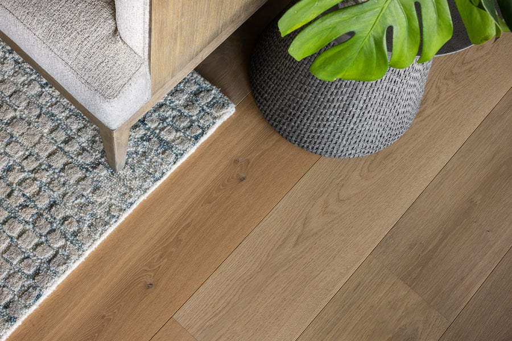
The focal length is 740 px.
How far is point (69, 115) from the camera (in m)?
2.008
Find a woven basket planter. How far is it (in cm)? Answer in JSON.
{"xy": [331, 102], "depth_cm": 191.3}
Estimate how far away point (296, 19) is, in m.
1.507
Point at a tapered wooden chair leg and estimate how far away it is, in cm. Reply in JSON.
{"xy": [115, 145], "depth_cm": 181.3}
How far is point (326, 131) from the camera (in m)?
1.988
